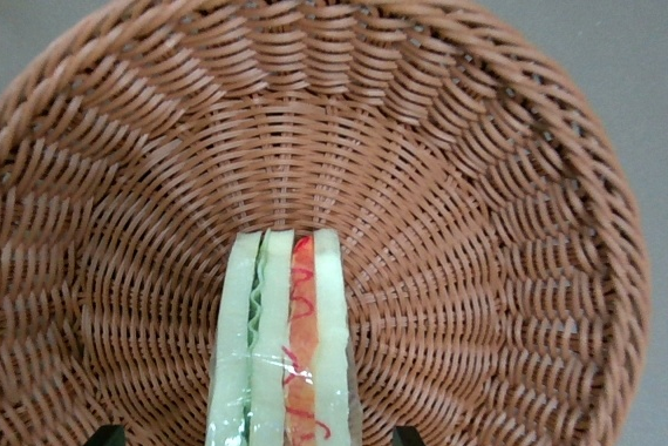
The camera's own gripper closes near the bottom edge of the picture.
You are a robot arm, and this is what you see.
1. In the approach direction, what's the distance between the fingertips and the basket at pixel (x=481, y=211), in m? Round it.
about 0.07 meters
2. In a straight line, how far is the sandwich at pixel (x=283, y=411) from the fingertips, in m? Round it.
about 0.01 meters
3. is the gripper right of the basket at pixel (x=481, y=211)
no
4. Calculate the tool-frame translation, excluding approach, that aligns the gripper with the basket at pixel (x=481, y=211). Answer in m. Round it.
right by 0.10 meters; up by 0.08 meters
